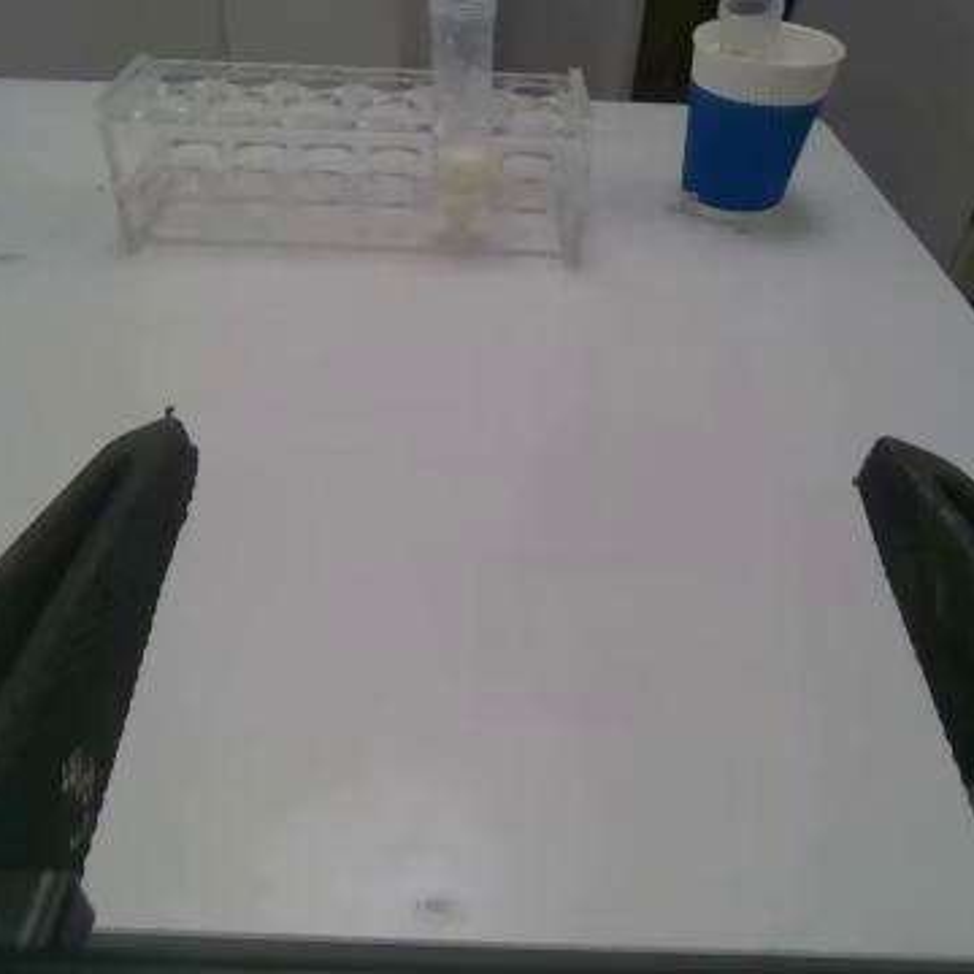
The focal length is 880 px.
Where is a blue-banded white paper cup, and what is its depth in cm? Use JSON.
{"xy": [758, 93], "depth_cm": 44.5}
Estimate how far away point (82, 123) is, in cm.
57.3
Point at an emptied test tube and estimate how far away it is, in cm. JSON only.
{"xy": [469, 125], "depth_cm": 43.6}
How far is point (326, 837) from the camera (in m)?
0.230
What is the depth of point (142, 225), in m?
0.461
